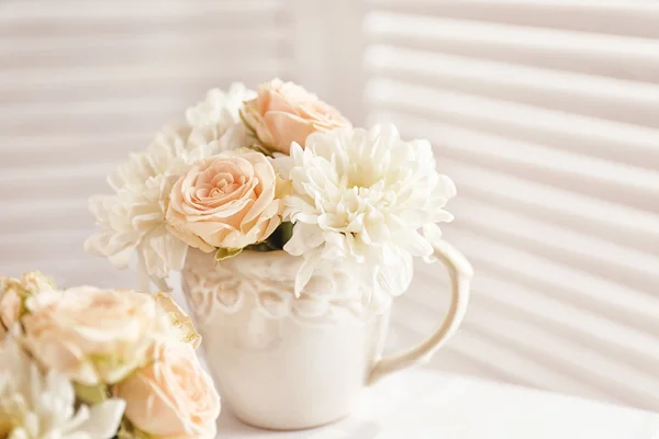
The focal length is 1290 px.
The pale pink rose at (x=93, y=331) and the spot at (x=544, y=285): which of them is farther from the lens? The spot at (x=544, y=285)
Could you tell me how far apart the pale pink rose at (x=93, y=331) and the white ceramic pitcher at (x=299, y=336) really are? 15 cm
From the camera's point of view, is the pitcher handle at (x=448, y=323) or the spot at (x=560, y=189) farther away? The spot at (x=560, y=189)
Out of the white ceramic pitcher at (x=299, y=336) and the spot at (x=122, y=302), which is closer in? The spot at (x=122, y=302)
distance camera the flower bouquet at (x=283, y=244) 61 cm
